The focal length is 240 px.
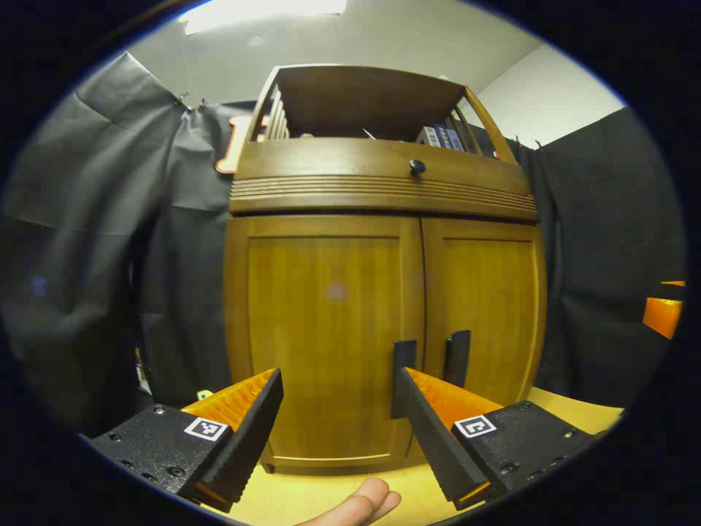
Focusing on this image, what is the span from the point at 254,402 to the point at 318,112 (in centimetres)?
80.8

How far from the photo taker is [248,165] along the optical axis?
297 millimetres

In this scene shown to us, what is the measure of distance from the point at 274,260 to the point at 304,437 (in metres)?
0.31

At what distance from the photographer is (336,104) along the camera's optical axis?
564 mm

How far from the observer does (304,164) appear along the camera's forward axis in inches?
12.02

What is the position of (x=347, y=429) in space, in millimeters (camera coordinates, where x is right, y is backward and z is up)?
(1, -265, -283)

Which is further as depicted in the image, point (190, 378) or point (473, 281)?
point (190, 378)

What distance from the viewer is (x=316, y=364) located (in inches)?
10.66

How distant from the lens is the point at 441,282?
0.30 meters

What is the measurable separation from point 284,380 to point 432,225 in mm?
312

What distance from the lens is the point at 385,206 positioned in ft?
0.99

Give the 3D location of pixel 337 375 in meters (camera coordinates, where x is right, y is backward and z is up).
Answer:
(-0.015, -0.273, -0.166)

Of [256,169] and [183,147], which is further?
[183,147]

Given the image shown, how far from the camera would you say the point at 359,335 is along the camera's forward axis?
0.28 meters

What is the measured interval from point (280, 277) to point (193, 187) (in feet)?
1.99

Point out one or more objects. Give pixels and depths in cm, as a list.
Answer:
- round dark knob (417, 166): 30.4 cm
- flat dark vertical handle (403, 355): 25.5 cm

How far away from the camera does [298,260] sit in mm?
282
